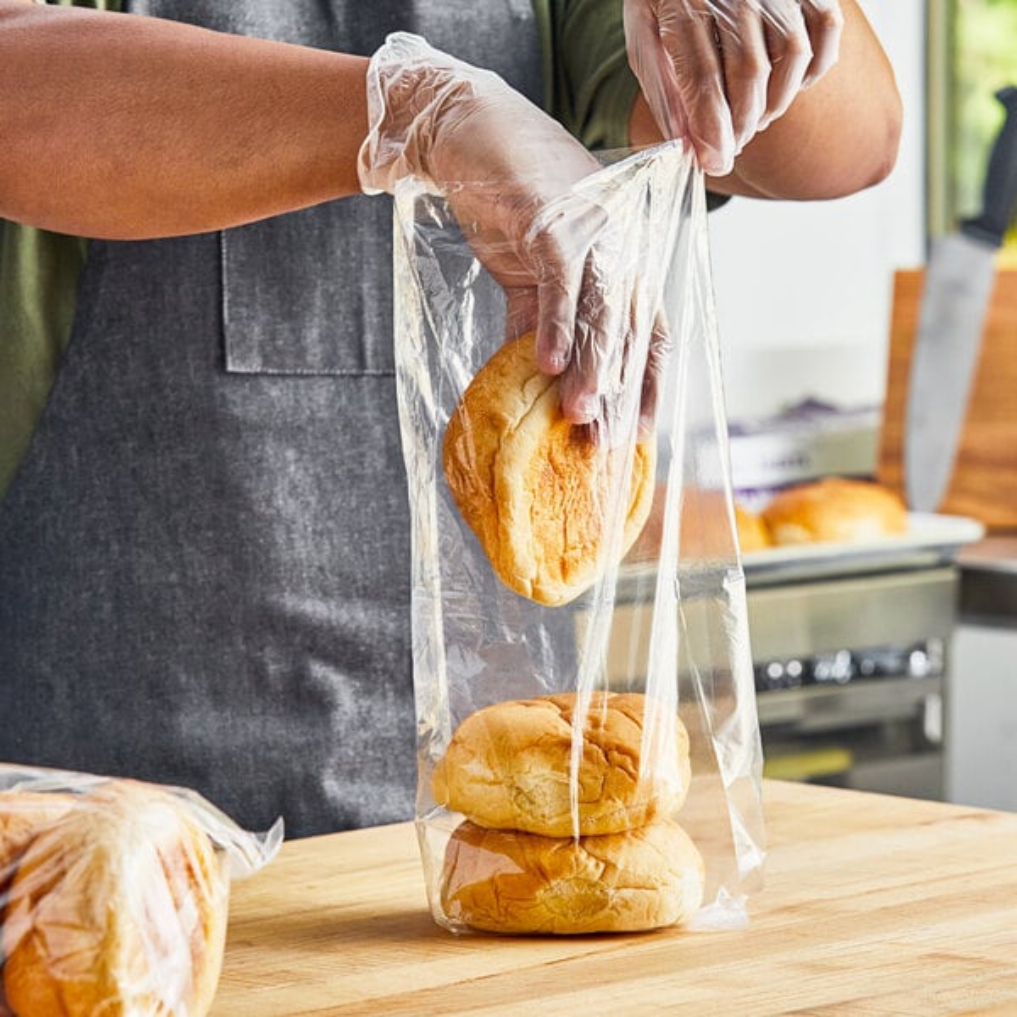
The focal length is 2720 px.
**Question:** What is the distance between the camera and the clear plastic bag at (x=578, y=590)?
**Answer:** The camera is 1178 millimetres from the clear plastic bag at (x=578, y=590).

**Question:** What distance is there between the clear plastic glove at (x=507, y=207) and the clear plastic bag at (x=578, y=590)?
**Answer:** 168 millimetres

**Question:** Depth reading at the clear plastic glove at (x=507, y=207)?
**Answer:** 1160 millimetres, roughly.

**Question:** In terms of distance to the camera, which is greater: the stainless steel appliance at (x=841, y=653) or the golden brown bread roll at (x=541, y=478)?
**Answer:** It would be the stainless steel appliance.

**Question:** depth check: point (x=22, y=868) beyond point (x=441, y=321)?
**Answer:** no

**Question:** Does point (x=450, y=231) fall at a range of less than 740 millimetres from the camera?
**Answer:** no

